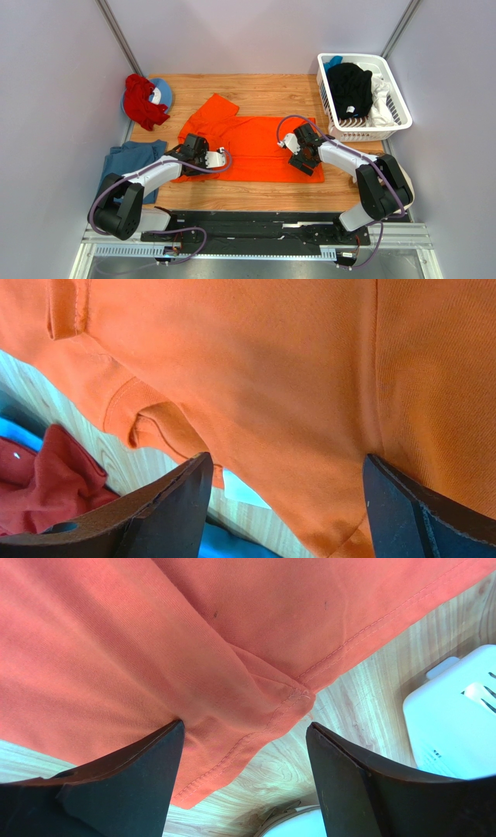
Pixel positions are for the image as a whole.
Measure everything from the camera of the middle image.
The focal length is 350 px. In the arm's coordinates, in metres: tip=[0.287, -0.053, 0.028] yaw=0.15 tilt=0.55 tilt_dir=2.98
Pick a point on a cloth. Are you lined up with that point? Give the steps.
Cloth: at (288, 382)
Spot straight below the gripper: (300, 448)
Offset right in the image ~ -0.009 m
Offset up in the image ~ 0.030 m
Image right, in the arm's axes = (cos(yaw), sin(yaw)) = (cos(0.15), sin(0.15)) = (0.989, 0.149)
Image up, in the arm's axes = (-sin(yaw), cos(yaw)) = (-0.149, 0.989)
Move = offset right * image right + offset up * image up = -0.009 * (0.989, 0.149) + 0.030 * (-0.149, 0.989) = (-0.013, 0.028) m
New position = tip + move = (0.287, -0.053) + (-0.013, 0.028) = (0.274, -0.025) m
Length of the move = sqrt((-0.013)**2 + 0.028**2) = 0.031 m
Lined up (within 0.02 m)? 0.031 >= 0.02, so no
